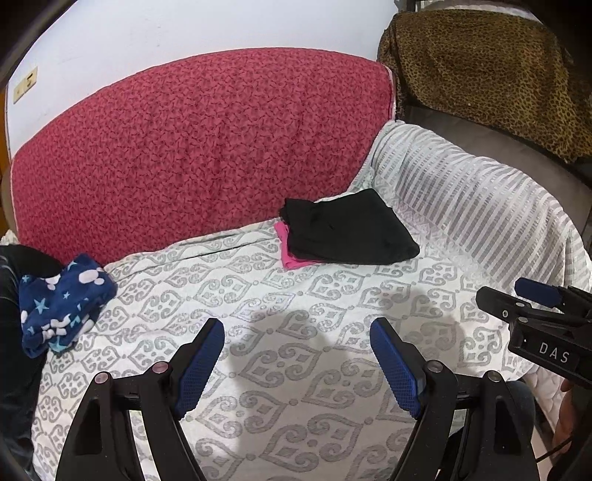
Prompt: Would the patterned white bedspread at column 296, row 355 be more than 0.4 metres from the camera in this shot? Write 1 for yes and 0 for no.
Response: 0

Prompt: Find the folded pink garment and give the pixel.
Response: column 298, row 264

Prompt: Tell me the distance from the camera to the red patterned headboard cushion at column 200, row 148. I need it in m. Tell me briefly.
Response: Roughly 0.419 metres from the viewpoint.

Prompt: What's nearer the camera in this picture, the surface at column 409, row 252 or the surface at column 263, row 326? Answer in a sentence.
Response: The surface at column 263, row 326 sits closer.

